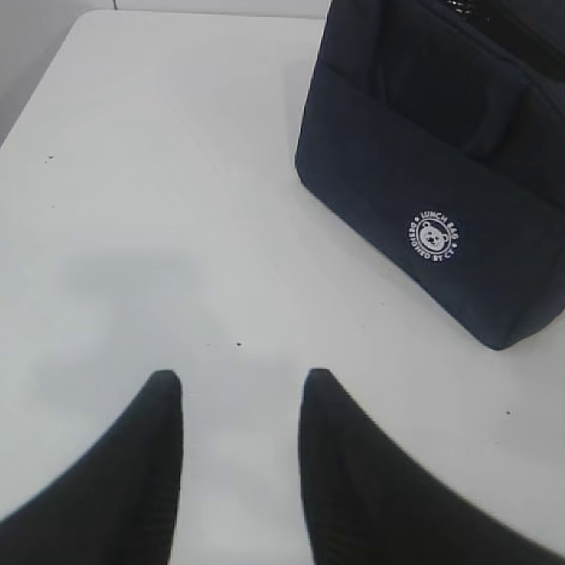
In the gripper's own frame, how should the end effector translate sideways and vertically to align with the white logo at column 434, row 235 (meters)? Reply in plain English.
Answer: The alignment correction needed for the white logo at column 434, row 235 in the gripper's own frame is 0.121 meters right and 0.045 meters down.
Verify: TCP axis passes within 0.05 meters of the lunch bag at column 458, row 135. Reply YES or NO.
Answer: NO
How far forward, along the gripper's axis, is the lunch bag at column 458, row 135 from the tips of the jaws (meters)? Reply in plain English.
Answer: For the fingertips to be even with the lunch bag at column 458, row 135, the arm must advance 0.226 meters.
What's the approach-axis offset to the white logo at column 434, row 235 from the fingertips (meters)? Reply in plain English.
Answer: The white logo at column 434, row 235 lies ahead of the gripper tips, along the gripper axis, by 0.242 meters.
